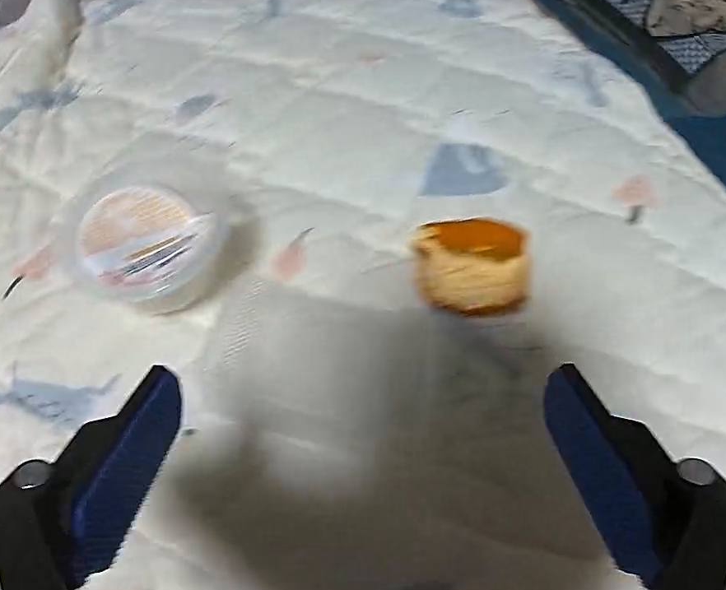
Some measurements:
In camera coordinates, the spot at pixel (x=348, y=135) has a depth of 0.252 metres.
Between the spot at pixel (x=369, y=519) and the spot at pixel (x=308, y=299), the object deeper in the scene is the spot at pixel (x=308, y=299).
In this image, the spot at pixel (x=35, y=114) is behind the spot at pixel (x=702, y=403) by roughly 0.075 metres.
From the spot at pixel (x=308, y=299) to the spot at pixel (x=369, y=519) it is 0.087 metres.
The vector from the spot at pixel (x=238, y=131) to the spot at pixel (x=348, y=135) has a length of 0.059 metres.
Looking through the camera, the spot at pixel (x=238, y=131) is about 0.251 metres away.
